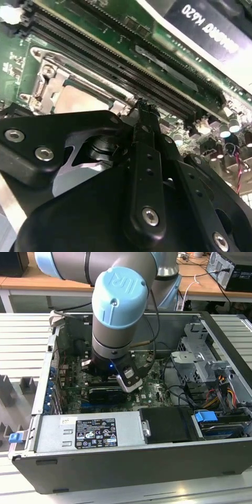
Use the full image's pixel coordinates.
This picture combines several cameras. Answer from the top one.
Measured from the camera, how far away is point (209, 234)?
0.206 ft

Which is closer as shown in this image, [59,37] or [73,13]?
[73,13]

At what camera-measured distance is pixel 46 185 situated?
0.233 ft

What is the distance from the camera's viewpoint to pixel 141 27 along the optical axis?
124mm

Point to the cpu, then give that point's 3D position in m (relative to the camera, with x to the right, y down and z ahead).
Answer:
(80, 97), at (-0.037, -0.023, 0.167)

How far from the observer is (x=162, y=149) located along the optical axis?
0.112m

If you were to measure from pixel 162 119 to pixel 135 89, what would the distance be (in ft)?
0.132

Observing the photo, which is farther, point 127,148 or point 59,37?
point 59,37

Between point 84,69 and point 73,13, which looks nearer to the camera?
point 73,13

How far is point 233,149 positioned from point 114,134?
0.118m

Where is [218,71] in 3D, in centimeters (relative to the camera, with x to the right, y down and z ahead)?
(2.9, -1.7, 6.4)

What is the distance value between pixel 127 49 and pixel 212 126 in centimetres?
8.8

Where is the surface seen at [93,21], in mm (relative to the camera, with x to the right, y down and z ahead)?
(-16, -53, 106)

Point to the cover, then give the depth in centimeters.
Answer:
(48, 84), 16.3 centimeters

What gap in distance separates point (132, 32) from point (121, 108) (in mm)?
63

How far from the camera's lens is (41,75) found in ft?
0.522

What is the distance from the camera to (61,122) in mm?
91

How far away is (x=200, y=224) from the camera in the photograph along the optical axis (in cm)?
6.6

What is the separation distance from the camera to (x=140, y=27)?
4.90 inches
